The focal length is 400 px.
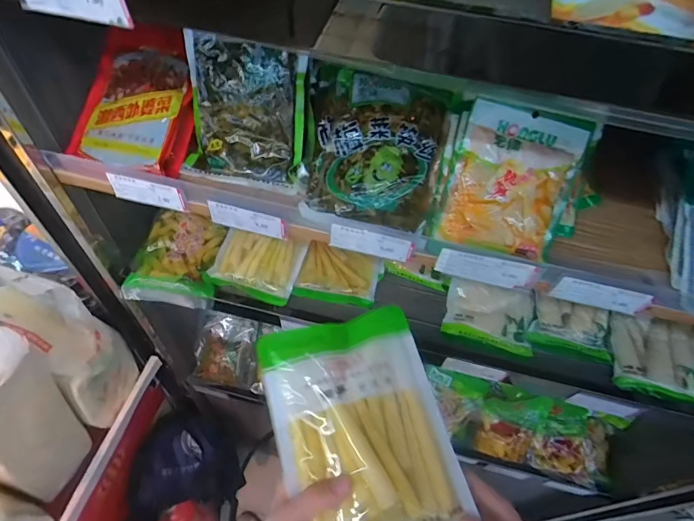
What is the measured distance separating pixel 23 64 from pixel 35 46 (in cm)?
2.5

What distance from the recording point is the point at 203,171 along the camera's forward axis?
51.4cm

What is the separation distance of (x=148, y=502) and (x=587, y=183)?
45.36 inches

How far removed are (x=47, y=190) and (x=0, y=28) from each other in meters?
0.18

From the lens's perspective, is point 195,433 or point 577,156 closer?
point 577,156

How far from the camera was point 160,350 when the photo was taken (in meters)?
0.86

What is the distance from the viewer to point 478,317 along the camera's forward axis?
2.151ft

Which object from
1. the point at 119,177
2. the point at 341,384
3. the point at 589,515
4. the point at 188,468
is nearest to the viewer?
the point at 341,384

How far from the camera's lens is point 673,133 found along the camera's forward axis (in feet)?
1.08

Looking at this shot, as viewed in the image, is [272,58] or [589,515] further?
[589,515]

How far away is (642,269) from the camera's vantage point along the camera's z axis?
466 mm

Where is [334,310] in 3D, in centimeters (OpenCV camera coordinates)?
(-2.1, 8.4, 68.3)

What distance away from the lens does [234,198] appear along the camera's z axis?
0.47 m

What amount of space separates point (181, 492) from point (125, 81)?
3.046ft

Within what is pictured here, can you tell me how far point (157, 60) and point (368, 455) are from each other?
527 millimetres

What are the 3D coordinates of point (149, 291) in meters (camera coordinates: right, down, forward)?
(-0.328, 0.051, 0.665)

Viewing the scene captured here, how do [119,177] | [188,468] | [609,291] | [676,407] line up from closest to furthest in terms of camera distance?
[609,291], [119,177], [676,407], [188,468]

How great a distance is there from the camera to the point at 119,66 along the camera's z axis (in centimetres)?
52.8

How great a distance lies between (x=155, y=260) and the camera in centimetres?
67.3

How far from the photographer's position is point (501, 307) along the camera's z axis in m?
0.67

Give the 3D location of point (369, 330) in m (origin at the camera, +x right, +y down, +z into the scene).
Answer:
(0.021, 0.067, 0.386)

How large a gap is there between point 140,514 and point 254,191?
941mm

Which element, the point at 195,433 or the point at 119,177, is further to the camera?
the point at 195,433
